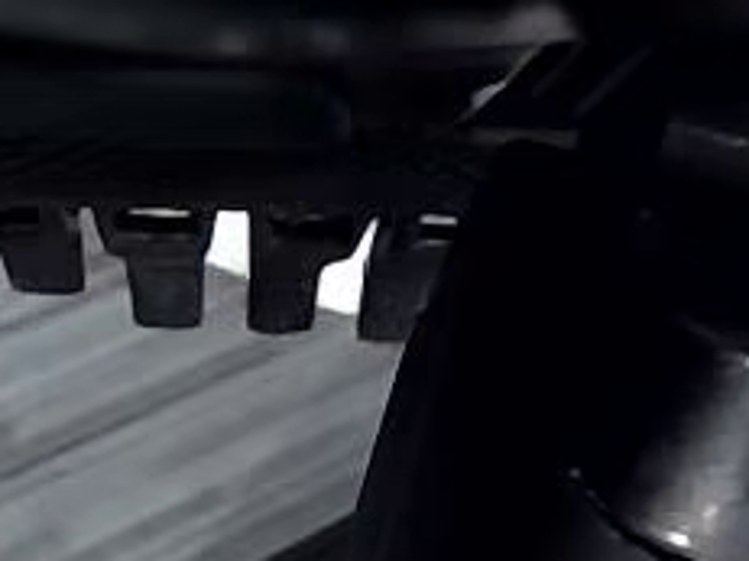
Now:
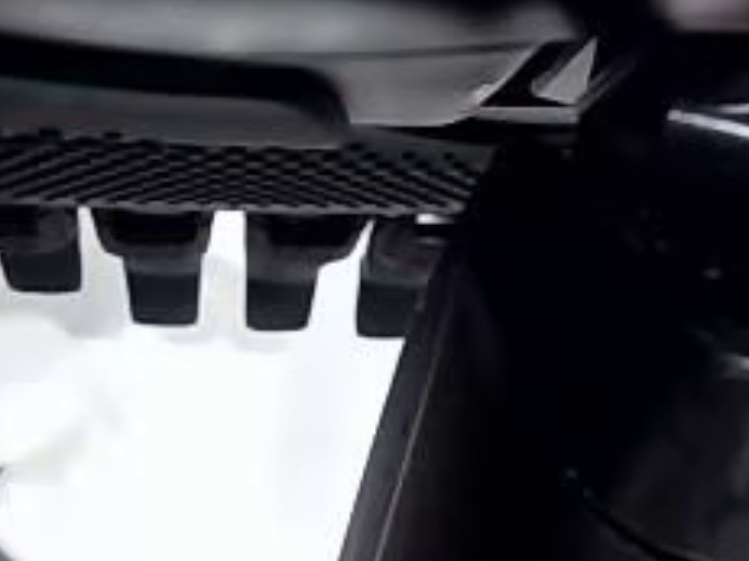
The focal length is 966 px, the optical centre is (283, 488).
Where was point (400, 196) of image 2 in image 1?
on the gripper
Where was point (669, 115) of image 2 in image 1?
on the gripper
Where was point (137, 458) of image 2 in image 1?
out of view
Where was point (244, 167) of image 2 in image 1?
on the gripper
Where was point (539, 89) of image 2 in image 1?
on the gripper
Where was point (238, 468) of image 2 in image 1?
out of view
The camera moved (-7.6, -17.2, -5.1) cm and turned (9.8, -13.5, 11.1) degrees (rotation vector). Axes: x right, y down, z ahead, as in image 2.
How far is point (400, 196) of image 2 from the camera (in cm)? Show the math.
Same point in image 1: it moves with the camera, so can't triangulate
Depth by eye ≈ 8.4 cm
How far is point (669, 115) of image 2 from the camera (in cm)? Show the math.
Same point in image 1: it moves with the camera, so can't triangulate
Depth by eye ≈ 4.7 cm
